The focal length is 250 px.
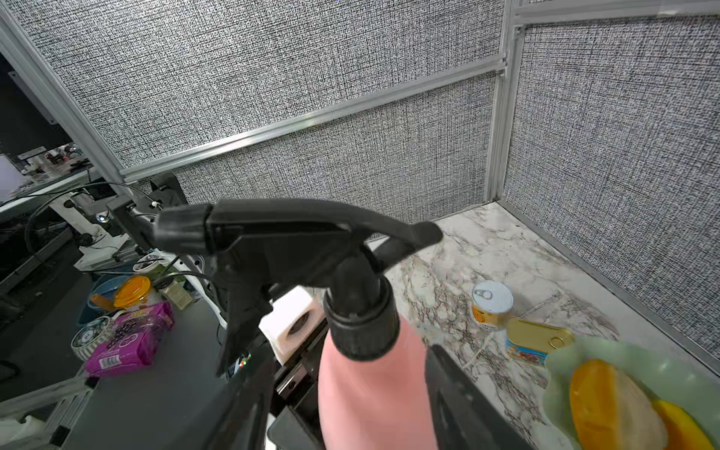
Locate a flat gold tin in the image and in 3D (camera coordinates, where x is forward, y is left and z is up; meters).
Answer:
(538, 338), at (0.447, -0.334, -0.199)

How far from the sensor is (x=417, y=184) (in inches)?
32.25

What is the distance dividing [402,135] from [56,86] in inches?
31.21

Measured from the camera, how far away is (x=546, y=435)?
1.278ft

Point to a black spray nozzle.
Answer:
(296, 234)

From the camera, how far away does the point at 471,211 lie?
821 millimetres

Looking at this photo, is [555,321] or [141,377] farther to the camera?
[141,377]

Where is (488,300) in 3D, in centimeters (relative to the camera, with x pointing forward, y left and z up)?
(51.1, -28.0, -15.4)

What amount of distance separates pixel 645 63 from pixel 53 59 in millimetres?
1106

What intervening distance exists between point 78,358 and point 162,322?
0.262m

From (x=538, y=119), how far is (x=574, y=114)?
9.3cm

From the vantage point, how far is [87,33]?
50.3 centimetres

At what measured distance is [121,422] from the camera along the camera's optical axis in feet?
1.769

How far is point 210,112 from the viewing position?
0.609 meters

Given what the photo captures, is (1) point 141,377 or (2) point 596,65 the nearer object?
(2) point 596,65

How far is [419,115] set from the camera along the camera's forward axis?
27.79 inches

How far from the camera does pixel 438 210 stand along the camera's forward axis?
2.907 feet

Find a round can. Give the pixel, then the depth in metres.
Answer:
[491, 305], 0.501 metres

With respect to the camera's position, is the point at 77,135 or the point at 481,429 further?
the point at 77,135

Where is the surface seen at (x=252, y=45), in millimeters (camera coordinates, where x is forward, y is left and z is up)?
(560, 219, 359)
